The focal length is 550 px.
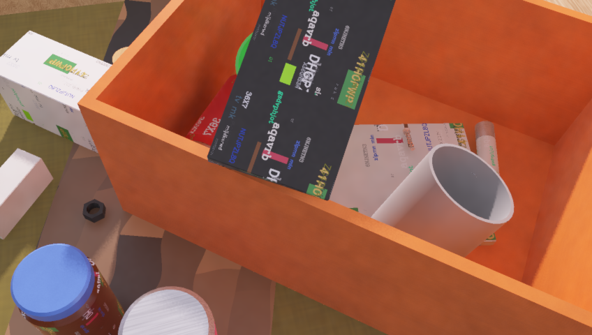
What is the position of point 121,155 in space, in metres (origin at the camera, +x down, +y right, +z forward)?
(-0.010, -0.145, 0.454)

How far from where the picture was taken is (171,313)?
380 millimetres

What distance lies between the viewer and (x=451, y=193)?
0.52 meters

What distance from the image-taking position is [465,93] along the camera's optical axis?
630mm

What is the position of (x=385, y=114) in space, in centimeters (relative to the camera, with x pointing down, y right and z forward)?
(-6.3, 10.5, 64.3)

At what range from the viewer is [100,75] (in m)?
0.56

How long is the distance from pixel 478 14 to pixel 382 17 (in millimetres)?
192

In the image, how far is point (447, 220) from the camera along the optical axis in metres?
0.43

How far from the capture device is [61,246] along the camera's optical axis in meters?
0.41

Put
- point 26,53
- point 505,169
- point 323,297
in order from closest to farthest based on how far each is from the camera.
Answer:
1. point 323,297
2. point 26,53
3. point 505,169

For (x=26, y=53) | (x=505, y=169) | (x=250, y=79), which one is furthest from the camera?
(x=505, y=169)

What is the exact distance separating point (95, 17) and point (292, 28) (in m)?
0.42

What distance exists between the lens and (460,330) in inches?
16.92

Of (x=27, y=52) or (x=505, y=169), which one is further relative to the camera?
(x=505, y=169)

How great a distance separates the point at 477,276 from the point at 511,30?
0.961ft

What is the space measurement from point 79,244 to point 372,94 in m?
0.37

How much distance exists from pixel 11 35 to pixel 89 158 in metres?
0.22

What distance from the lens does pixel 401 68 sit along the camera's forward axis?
64.3 centimetres

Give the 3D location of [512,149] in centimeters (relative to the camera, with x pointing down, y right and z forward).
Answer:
(-2.1, 24.8, 62.6)

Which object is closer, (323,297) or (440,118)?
(323,297)

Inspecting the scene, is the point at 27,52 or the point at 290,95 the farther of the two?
the point at 27,52

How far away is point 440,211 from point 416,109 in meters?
0.24

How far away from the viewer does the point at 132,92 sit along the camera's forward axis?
1.527 ft
